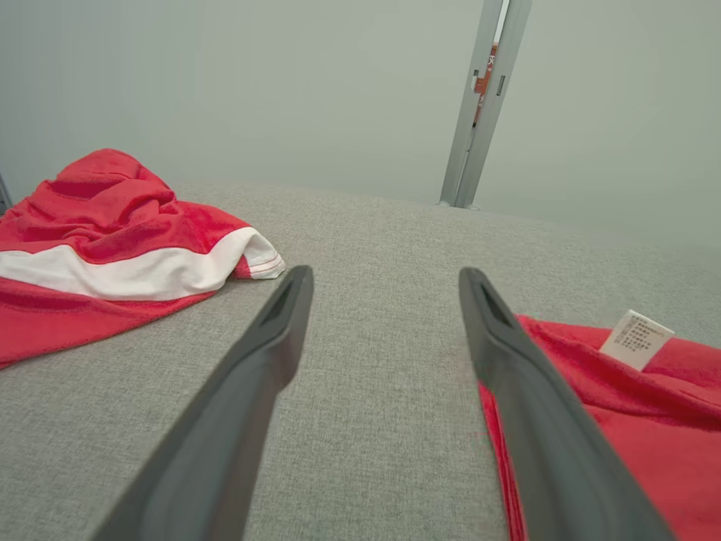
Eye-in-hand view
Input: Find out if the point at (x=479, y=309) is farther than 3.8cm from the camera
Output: Yes.
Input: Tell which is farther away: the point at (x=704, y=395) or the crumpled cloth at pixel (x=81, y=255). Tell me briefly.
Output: That would be the crumpled cloth at pixel (x=81, y=255).
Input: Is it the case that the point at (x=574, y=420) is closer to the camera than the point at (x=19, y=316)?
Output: Yes.
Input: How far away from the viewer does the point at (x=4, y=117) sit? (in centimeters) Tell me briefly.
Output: 72.4cm or so.
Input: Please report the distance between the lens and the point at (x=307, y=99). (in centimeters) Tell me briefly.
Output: It's 68.6cm away.
